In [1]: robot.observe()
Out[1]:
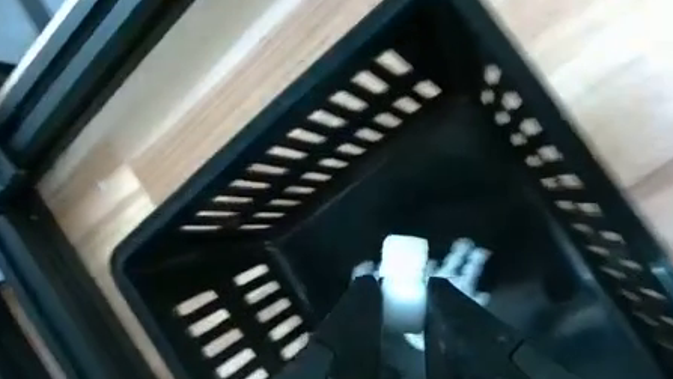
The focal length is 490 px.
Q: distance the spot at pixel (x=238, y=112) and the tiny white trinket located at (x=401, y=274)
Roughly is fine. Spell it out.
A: Ninety-seven millimetres.
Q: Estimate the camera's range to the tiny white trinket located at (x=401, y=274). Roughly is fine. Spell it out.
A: One hundred six millimetres.
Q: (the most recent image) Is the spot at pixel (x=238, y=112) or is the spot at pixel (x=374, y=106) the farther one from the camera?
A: The spot at pixel (x=238, y=112).
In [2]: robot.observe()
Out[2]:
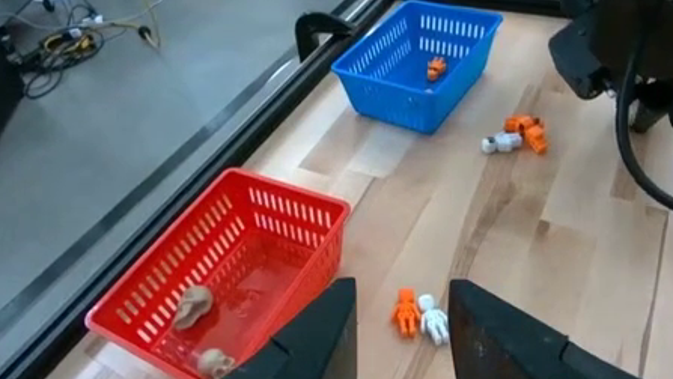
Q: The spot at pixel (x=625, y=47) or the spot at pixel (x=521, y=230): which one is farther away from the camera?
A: The spot at pixel (x=521, y=230).
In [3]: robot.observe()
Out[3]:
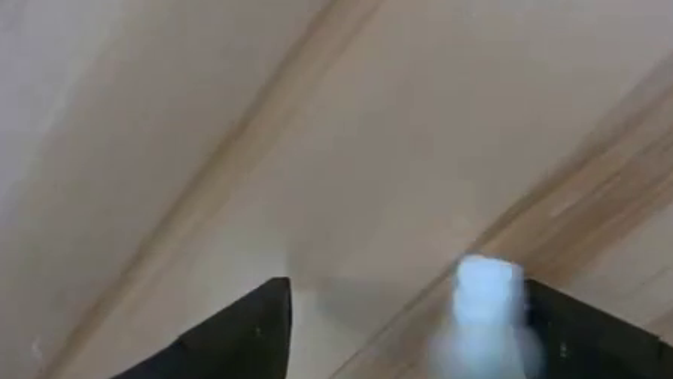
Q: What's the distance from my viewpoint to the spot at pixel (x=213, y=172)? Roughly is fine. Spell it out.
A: One hundred ten millimetres.
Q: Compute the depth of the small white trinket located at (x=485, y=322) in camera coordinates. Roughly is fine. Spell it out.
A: One hundred twelve millimetres.
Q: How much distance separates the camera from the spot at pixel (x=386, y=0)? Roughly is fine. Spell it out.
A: Ninety-five millimetres.
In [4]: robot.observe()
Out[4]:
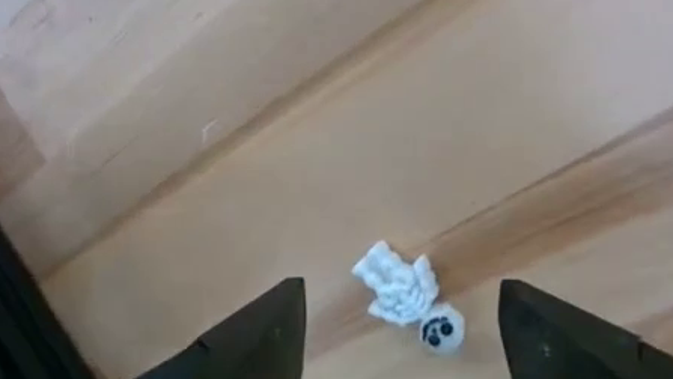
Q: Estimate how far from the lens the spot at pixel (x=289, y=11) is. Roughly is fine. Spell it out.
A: One hundred forty millimetres.
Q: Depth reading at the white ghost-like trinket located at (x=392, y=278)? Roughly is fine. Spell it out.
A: One hundred thirty-nine millimetres.
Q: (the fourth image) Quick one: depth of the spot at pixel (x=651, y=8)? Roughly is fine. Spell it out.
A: One hundred twelve millimetres.
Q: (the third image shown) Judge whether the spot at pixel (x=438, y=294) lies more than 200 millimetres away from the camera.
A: Nope.
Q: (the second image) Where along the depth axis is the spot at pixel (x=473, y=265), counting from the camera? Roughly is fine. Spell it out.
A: Three hundred fifty-five millimetres.
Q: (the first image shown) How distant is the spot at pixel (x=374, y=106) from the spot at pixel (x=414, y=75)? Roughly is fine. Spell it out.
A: Twelve millimetres.
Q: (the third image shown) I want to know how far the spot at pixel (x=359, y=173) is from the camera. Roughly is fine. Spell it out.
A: One hundred five millimetres.
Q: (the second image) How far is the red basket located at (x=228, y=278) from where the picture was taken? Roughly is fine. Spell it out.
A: Three hundred eighty-one millimetres.
